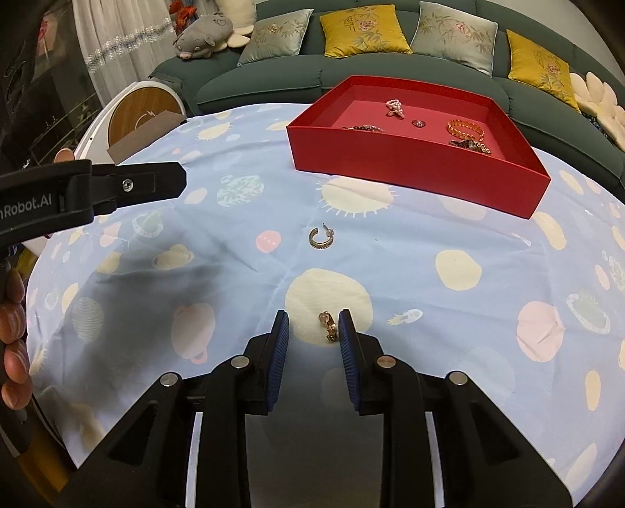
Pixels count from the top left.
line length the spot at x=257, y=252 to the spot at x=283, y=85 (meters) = 0.908
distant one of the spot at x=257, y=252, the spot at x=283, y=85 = spot at x=283, y=85
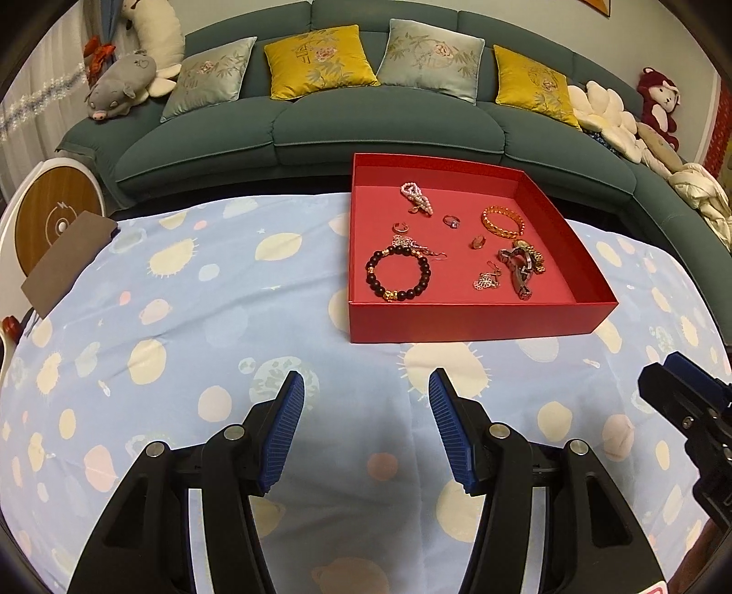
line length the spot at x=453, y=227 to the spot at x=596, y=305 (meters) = 0.179
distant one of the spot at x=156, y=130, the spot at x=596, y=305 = spot at x=156, y=130
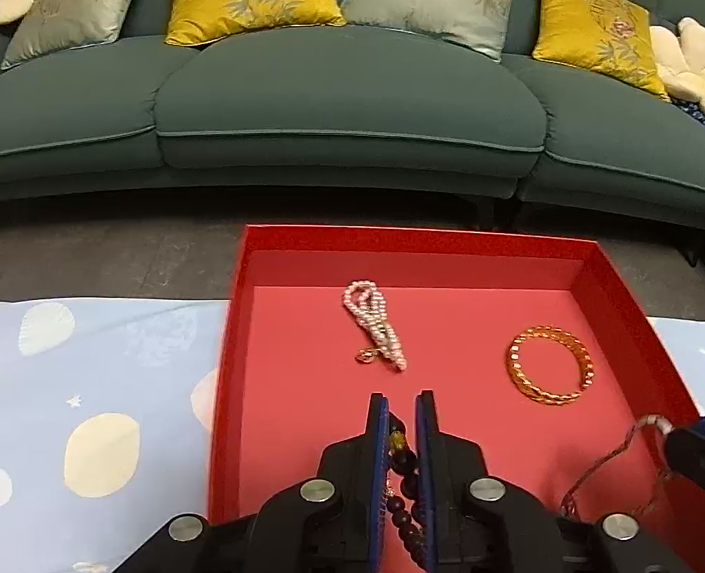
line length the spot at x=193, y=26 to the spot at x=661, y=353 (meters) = 1.030
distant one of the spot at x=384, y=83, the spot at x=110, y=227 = spot at x=110, y=227
